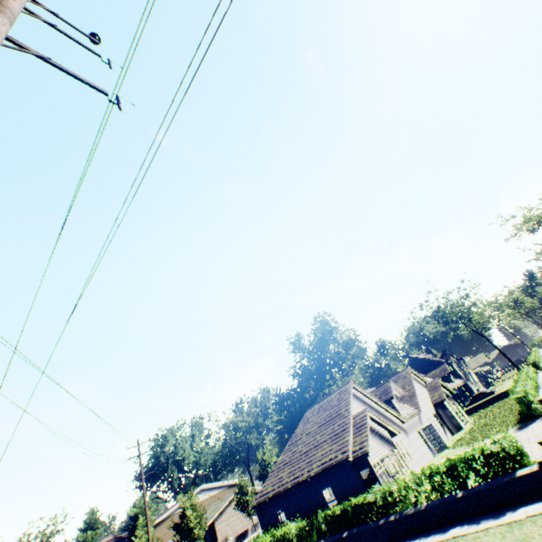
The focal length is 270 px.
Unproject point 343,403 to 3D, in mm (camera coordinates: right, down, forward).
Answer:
(5795, 10607, 21688)

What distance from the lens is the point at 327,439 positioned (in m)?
20.0

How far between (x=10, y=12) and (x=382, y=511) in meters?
19.9

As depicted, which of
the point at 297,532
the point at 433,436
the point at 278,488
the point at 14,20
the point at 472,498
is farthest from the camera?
the point at 433,436

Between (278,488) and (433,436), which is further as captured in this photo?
(433,436)

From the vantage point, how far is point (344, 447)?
17984mm

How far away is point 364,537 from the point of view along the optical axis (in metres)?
13.2

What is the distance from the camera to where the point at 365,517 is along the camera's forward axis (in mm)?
13984

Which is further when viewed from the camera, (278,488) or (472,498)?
(278,488)

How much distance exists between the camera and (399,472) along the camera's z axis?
19797 mm

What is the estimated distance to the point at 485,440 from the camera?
20438 millimetres

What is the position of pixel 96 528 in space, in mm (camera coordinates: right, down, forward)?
(-31721, 46775, 49156)

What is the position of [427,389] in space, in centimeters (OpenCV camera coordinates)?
(1940, 1467, 3366)

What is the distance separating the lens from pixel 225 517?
42750 millimetres

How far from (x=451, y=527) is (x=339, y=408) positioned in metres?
11.1

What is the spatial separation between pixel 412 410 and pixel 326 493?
2040 cm

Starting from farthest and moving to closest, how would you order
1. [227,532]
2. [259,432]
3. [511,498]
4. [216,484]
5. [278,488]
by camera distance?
[259,432] → [216,484] → [227,532] → [278,488] → [511,498]

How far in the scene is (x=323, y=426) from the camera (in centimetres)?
2169

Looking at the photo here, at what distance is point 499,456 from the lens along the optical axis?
35.9 feet

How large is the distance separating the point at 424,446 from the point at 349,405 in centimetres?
1006

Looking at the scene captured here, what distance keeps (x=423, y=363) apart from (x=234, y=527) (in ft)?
140

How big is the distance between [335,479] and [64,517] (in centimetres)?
9565
